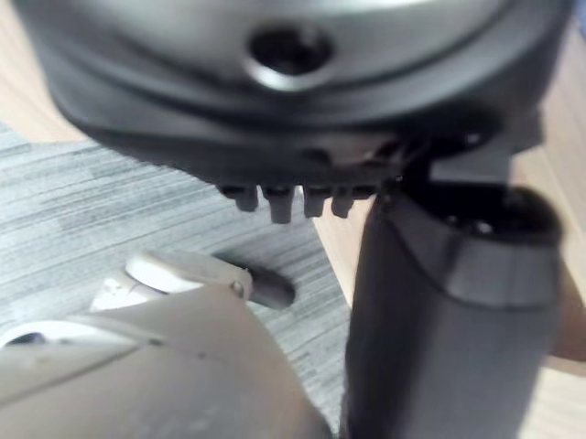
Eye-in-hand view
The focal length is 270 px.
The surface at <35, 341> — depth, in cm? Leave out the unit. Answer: 9.9
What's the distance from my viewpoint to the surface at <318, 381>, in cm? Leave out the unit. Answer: 60.1
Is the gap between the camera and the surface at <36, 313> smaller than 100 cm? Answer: yes
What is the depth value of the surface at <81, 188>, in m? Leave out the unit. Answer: 0.529
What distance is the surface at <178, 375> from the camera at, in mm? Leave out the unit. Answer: 92
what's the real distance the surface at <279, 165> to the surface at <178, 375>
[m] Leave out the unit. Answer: 0.078
